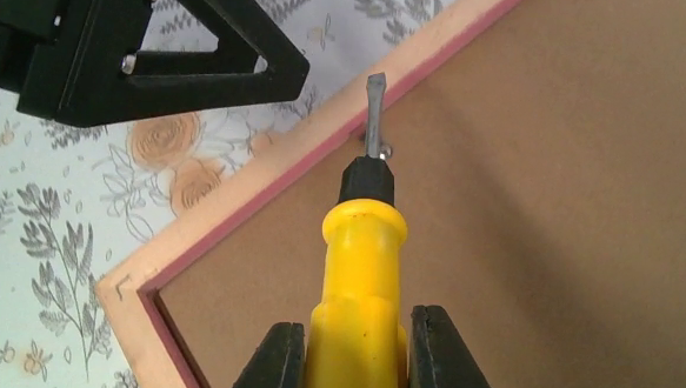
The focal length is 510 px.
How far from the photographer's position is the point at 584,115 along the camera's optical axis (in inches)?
7.67

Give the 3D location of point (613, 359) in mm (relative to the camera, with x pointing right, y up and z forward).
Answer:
(84, -52, 162)

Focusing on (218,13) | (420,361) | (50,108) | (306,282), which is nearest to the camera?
(420,361)

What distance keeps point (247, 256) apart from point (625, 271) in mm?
136

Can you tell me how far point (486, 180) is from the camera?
0.193m

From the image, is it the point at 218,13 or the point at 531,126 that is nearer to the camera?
the point at 218,13

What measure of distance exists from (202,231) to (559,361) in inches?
5.42

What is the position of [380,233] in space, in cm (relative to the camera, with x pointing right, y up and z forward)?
(0.8, -0.8, 10.7)

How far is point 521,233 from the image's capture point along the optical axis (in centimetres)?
18.3

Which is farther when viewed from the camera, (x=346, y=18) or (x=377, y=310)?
(x=346, y=18)

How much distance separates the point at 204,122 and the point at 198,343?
0.353ft

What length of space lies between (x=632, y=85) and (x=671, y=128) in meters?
0.022

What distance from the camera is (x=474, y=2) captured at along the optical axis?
21.7 centimetres

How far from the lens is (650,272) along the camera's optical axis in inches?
6.68

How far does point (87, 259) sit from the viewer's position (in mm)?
229

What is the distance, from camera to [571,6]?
0.707 ft

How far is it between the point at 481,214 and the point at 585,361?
58 mm

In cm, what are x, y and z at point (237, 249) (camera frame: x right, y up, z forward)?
(-4.3, -2.3, 20.5)

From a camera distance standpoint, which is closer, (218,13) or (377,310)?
(377,310)

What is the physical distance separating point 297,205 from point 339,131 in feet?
0.116

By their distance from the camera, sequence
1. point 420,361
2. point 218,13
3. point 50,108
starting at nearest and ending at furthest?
1. point 420,361
2. point 50,108
3. point 218,13

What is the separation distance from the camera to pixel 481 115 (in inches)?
8.05

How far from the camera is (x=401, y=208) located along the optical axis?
7.74 inches
